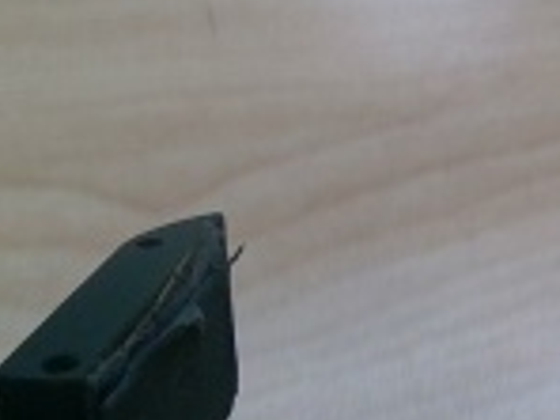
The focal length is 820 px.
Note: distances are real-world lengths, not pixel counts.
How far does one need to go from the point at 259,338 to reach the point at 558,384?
0.179 feet

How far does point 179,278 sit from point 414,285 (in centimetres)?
7.4

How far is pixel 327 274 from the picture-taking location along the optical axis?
156mm

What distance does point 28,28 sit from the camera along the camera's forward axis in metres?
0.194

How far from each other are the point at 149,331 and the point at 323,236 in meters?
0.084

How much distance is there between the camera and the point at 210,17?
193 millimetres

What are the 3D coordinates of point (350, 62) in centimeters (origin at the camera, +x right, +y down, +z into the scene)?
(1.6, -3.2, 18.4)

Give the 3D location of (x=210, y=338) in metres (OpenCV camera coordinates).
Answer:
(-0.007, 0.014, 0.093)

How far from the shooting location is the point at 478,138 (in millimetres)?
171

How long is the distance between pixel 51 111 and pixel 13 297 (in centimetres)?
4.2

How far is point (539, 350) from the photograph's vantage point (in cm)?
14.4

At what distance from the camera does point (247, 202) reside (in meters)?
0.166

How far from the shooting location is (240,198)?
6.56 inches

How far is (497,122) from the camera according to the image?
0.173 metres

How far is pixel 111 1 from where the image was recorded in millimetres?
197

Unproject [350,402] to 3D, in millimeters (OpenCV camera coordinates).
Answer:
(12, 34, 142)
